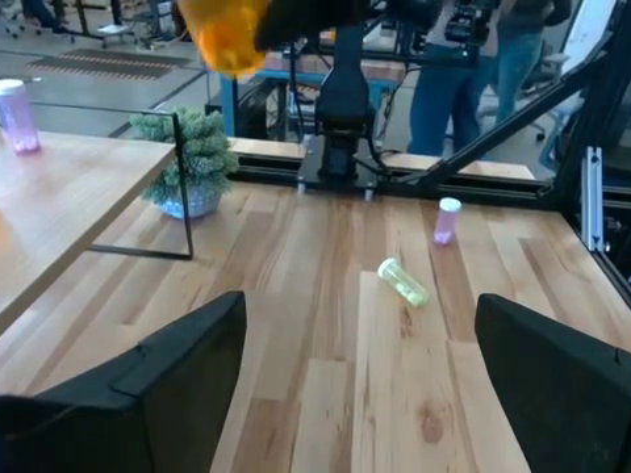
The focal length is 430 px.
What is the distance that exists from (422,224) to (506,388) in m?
0.539

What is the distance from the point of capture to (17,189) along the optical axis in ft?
1.153

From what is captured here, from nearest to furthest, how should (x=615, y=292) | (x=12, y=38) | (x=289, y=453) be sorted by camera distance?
1. (x=289, y=453)
2. (x=615, y=292)
3. (x=12, y=38)

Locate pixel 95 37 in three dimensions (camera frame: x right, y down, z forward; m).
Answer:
(-2.650, -2.401, 5.210)

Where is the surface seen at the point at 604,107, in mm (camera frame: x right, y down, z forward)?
(396, -178, 566)

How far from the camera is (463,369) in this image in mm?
394

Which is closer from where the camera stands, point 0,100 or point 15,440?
point 15,440

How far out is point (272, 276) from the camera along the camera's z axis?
0.502m

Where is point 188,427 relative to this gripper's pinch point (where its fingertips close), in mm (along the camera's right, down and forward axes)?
(-36, 13, -36)

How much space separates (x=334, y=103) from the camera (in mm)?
632

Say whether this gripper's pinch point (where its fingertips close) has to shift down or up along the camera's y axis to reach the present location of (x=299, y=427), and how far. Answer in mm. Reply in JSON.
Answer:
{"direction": "down", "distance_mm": 134}

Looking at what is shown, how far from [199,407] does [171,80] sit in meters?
4.422

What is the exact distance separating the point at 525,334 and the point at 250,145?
0.776 m

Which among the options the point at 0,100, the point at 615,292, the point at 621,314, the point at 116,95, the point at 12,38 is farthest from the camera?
the point at 12,38

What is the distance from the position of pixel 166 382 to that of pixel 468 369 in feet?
1.262

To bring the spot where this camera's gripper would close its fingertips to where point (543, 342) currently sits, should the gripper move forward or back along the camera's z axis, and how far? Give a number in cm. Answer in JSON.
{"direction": "back", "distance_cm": 3.1}

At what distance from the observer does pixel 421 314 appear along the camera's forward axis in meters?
0.457

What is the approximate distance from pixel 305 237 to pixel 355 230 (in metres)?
0.073

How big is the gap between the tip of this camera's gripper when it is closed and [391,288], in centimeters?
39.1

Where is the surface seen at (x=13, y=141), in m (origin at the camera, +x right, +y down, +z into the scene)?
(-0.280, -0.089, 0.403)

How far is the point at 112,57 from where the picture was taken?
467.2cm

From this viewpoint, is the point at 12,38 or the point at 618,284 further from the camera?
the point at 12,38

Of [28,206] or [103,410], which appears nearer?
[103,410]

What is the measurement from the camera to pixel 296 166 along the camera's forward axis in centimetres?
73.0

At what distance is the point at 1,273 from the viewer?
0.863ft

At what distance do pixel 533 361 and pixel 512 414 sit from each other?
16mm

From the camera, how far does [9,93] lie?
14.93 inches
